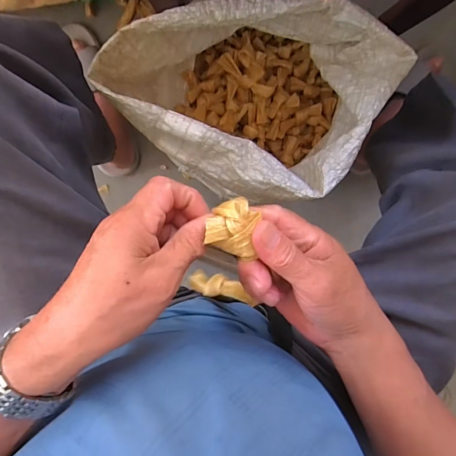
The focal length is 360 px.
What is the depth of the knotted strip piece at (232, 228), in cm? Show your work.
Edge pixels: (239, 197), (239, 259)
Physical size: about 4.3 cm
Apparent size = 259 - 197 = 62 px
Distance from the camera = focal length * physical size / apparent size = 360 * 4.3 / 62 = 25.0 cm
